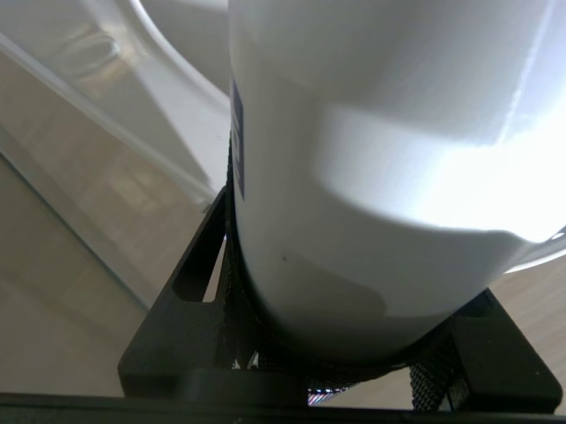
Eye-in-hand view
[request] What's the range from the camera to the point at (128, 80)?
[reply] roughly 10.2 in
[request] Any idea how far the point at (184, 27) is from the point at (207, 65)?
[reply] roughly 1.1 in
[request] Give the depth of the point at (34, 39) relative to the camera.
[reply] roughly 10.2 in
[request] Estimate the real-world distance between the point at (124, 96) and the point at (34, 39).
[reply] roughly 2.9 in
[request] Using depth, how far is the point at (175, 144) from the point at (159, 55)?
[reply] roughly 2.3 in
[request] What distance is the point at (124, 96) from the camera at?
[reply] roughly 10.3 in
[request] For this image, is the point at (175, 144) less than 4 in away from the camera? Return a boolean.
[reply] false
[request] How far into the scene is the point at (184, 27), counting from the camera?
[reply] roughly 9.9 in
